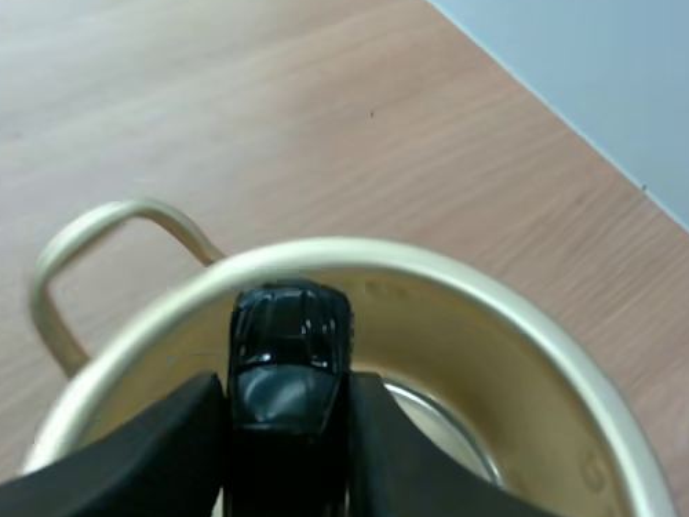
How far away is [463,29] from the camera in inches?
13.44

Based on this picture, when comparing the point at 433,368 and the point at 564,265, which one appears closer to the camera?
the point at 433,368

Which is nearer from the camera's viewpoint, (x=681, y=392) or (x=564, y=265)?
(x=681, y=392)

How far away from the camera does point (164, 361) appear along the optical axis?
0.153 m

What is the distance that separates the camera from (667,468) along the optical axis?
0.205 m

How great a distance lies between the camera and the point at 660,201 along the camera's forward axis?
26.9cm

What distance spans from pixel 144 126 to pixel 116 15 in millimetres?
107

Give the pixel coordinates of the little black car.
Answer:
(291, 326)

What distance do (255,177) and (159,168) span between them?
5.1 cm

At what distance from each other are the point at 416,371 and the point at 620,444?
0.080 meters

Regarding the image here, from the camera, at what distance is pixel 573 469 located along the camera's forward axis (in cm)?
15.1

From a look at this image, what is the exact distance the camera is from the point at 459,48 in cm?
33.4

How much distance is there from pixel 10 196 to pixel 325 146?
0.162m

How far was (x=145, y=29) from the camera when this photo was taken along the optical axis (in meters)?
0.338

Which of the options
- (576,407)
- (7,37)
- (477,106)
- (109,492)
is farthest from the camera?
(7,37)

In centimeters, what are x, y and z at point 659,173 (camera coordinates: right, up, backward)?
(15.7, 4.3, -26.2)

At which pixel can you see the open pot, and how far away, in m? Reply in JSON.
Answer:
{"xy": [529, 349], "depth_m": 0.152}

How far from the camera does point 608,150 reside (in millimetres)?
284

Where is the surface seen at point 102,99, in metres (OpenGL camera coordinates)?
(-0.138, 0.091, -0.303)
